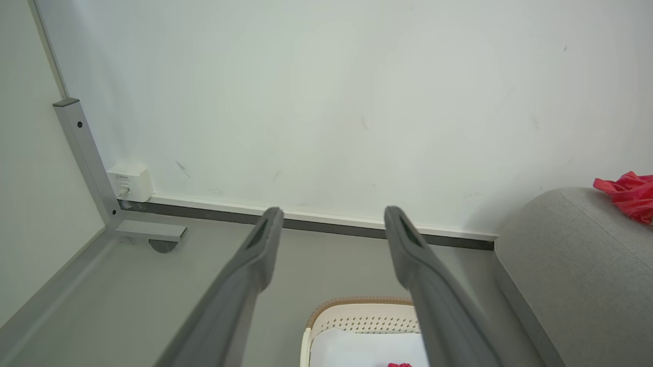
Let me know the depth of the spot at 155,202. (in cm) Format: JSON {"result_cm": 73.7}
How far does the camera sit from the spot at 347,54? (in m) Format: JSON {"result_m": 0.547}
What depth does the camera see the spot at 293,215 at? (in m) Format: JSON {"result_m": 0.767}
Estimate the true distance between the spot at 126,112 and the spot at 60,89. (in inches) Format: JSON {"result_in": 6.4}
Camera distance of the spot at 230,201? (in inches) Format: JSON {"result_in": 29.8}
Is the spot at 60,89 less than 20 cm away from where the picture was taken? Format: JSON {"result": false}
